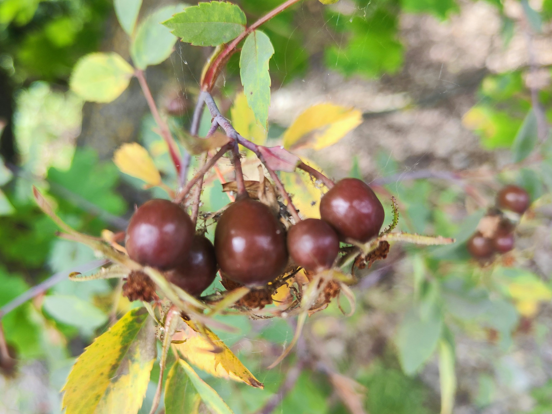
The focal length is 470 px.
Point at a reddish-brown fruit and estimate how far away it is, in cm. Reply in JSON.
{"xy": [250, 243], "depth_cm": 6.7}
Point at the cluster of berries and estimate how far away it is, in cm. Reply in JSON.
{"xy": [251, 237], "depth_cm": 6.7}
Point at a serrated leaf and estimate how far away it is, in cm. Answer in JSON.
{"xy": [110, 380], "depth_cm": 7.9}
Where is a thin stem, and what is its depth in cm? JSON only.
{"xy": [238, 39], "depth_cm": 7.7}
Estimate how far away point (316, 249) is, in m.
0.067
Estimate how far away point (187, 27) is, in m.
0.073
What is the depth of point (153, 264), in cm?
6.7
